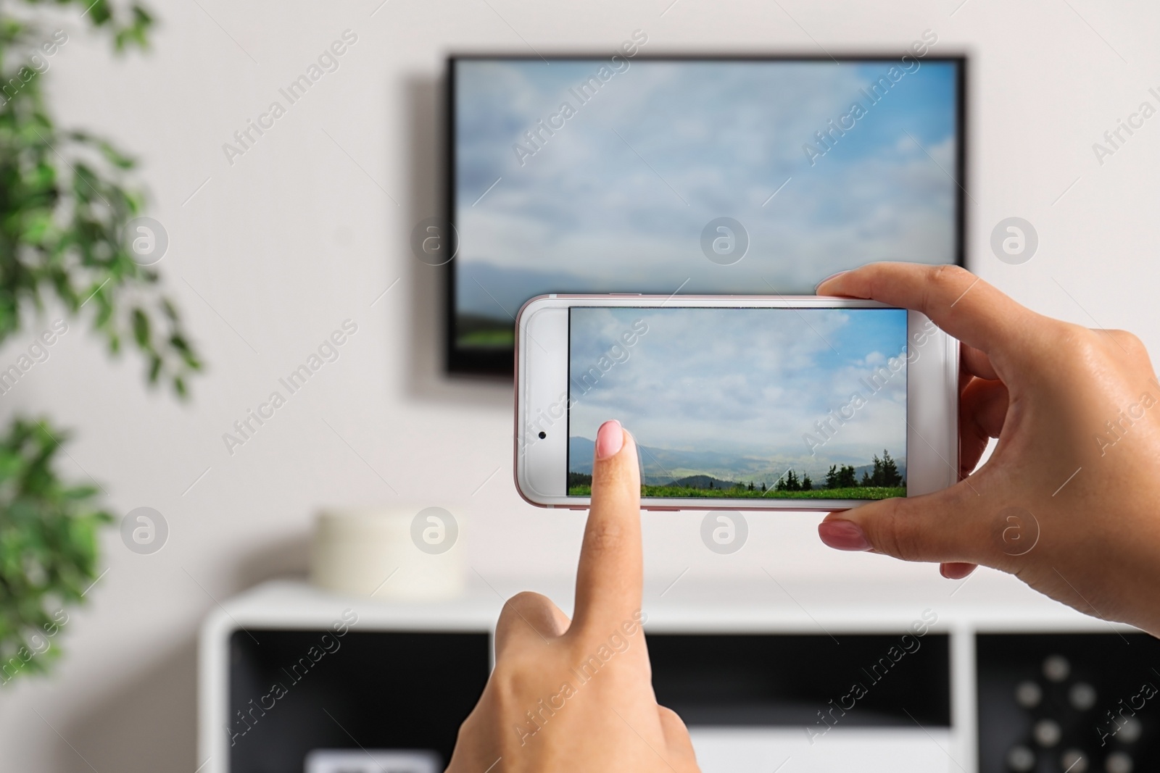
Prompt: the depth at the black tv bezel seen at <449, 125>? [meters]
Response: 2.017 m

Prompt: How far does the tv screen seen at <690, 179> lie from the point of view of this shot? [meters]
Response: 2.018 m

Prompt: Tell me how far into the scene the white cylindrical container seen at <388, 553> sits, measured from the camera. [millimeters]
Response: 1829 mm

